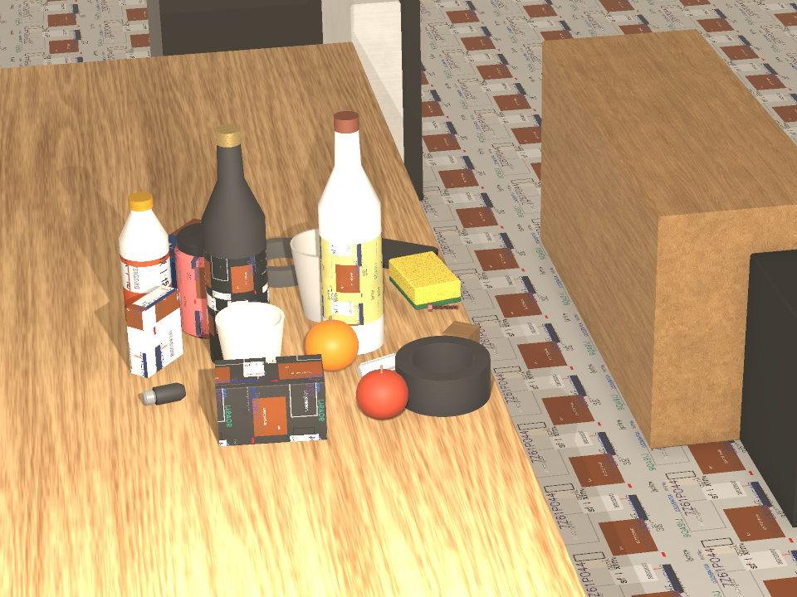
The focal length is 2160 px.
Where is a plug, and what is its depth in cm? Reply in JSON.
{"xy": [164, 394], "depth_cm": 254.0}
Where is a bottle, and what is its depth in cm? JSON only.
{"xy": [143, 250], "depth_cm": 264.5}
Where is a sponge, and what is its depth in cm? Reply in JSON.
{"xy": [424, 280], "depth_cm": 276.2}
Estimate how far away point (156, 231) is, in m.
2.651
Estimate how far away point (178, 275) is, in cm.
267.3
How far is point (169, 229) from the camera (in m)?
2.992
